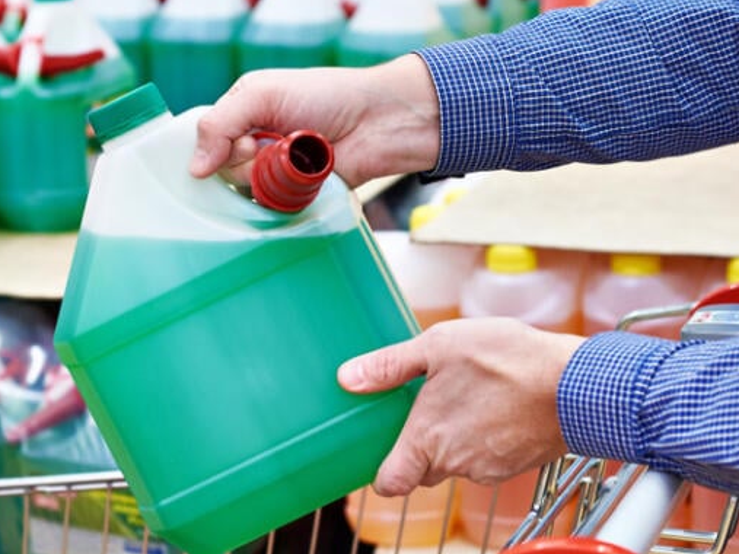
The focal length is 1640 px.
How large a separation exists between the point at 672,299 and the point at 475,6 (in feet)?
3.81

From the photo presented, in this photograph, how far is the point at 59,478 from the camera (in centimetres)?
160

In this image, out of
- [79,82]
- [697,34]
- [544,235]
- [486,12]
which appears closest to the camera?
[697,34]

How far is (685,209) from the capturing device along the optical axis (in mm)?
2228

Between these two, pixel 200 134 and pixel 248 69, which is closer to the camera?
pixel 200 134

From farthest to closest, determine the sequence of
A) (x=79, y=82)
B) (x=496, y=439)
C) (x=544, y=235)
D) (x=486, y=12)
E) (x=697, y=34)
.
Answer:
(x=486, y=12), (x=79, y=82), (x=544, y=235), (x=697, y=34), (x=496, y=439)

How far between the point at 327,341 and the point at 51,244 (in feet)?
4.42

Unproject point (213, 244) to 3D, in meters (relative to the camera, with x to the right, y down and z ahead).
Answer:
(-0.12, -0.03, 1.25)

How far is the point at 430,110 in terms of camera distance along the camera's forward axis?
145 cm

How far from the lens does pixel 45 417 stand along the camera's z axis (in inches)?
85.8

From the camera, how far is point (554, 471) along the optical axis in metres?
1.45

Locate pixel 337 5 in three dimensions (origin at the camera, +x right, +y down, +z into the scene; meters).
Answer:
(-0.06, -0.48, 2.92)

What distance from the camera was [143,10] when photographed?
9.68 ft

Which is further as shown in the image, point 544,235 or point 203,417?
point 544,235

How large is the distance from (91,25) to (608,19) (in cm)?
129

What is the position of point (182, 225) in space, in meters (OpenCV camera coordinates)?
(-0.14, -0.04, 1.25)

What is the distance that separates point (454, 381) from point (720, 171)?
130cm

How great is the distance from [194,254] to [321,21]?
5.39ft

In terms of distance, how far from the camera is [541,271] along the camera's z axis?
218 cm

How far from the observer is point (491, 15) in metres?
3.24

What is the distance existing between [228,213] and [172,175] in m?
0.05

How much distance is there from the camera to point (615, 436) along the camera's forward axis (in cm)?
116
